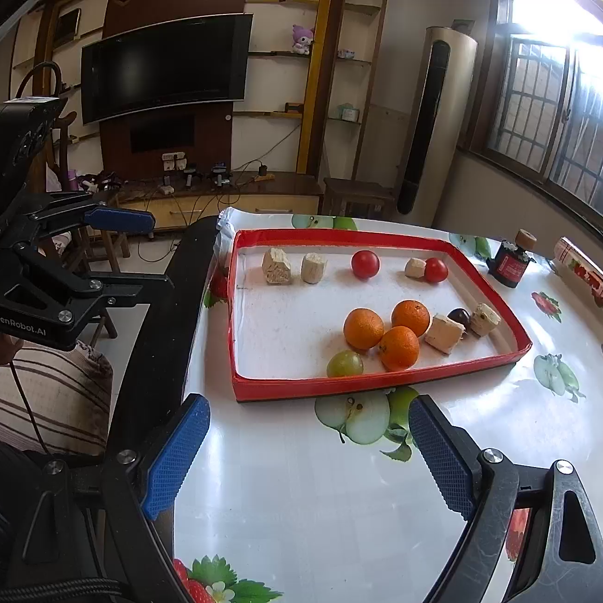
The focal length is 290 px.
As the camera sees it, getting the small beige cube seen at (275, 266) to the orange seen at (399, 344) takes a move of 0.103 m right, 0.071 m down and 0.066 m back.
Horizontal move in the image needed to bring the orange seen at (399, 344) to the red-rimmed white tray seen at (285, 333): left.
